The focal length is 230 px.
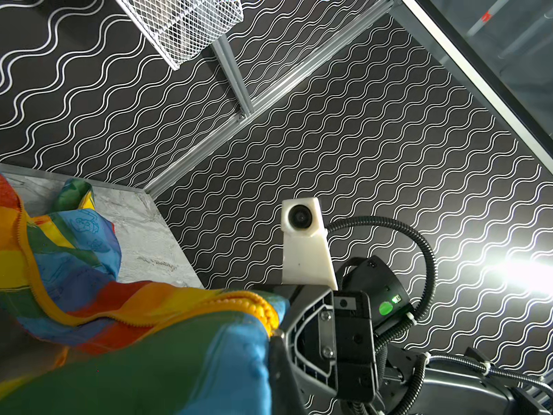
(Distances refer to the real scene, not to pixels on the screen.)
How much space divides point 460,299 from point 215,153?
752 mm

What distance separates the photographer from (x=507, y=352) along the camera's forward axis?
0.58 metres

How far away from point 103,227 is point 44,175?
0.14 metres

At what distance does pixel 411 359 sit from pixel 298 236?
23.1cm

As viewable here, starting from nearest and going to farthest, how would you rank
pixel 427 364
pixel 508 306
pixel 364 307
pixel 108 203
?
pixel 364 307, pixel 427 364, pixel 108 203, pixel 508 306

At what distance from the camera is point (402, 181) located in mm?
631

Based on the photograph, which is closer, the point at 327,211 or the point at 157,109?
the point at 157,109

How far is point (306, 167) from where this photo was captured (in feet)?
2.19

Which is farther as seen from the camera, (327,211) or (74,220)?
(327,211)

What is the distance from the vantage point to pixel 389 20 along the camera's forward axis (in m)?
0.66

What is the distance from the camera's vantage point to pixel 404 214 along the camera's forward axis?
0.62m

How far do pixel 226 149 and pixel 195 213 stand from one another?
201mm

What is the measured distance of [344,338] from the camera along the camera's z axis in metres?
0.18

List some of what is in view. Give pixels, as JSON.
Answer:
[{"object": "orange zipper", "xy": [249, 300]}]

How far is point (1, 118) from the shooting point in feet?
1.08

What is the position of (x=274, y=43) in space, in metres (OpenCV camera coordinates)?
(-0.004, -0.360, 0.528)

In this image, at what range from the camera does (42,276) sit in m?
0.24

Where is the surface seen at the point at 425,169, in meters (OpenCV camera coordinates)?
(0.400, -0.096, 0.626)
